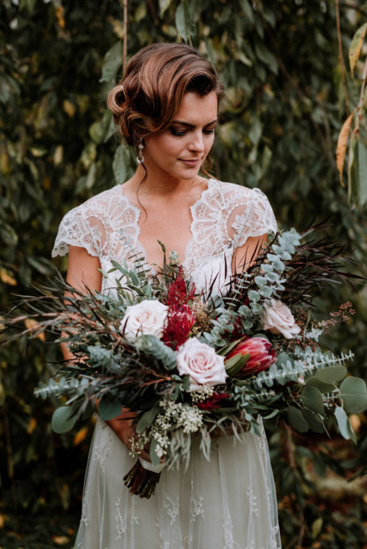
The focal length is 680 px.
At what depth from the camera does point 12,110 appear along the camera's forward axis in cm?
245

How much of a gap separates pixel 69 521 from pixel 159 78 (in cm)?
244

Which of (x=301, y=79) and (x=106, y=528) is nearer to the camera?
(x=106, y=528)

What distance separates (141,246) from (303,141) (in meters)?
1.28

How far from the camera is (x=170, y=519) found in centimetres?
149

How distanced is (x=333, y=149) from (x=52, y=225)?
1.26m

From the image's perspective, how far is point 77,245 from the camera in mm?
1747

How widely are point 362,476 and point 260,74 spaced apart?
4.53 feet

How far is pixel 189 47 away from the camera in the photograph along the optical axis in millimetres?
1665

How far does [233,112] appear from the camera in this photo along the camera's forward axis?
261cm

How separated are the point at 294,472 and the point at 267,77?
5.14 feet

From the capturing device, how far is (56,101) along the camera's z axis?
2.61m

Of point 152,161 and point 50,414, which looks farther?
point 50,414

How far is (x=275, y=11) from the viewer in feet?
8.90

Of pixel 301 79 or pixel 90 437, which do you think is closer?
pixel 301 79

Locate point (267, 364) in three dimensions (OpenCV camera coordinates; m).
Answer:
(0.16, 0.17, 1.32)

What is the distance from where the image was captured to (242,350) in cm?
131

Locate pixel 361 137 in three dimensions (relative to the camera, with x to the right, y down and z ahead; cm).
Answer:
(40, -31, 152)

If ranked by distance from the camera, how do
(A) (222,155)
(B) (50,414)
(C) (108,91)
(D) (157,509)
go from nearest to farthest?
(D) (157,509) → (C) (108,91) → (A) (222,155) → (B) (50,414)

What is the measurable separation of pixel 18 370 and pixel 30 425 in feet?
0.76

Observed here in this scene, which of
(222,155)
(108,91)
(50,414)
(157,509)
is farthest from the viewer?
(50,414)

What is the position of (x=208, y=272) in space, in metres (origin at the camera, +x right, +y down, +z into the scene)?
(0.06, 0.00, 1.60)

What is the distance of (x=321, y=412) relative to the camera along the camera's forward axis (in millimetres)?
1303
